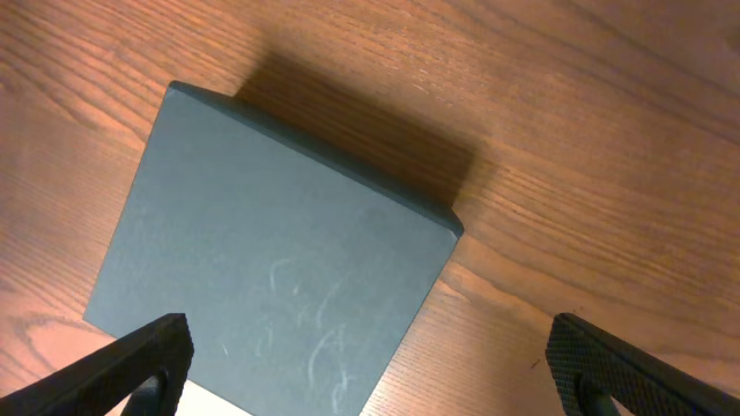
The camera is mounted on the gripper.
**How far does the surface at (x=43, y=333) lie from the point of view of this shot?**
Roughly 36.6 cm

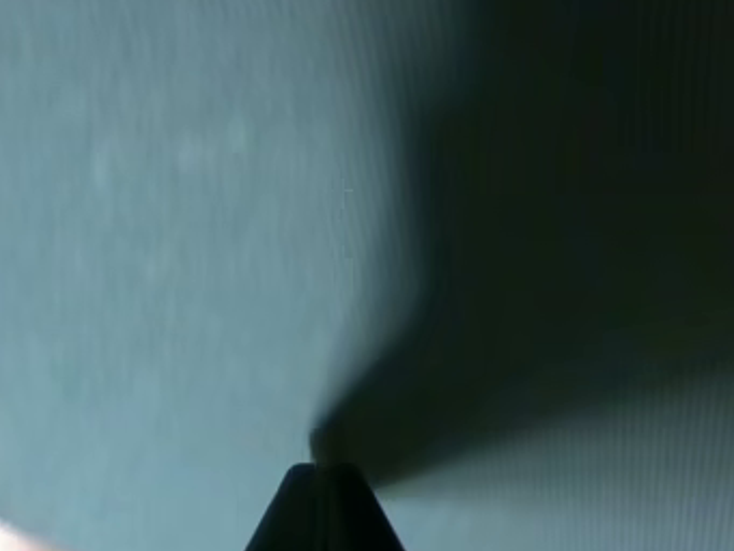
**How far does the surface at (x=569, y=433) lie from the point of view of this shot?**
Roughly 8.8 cm

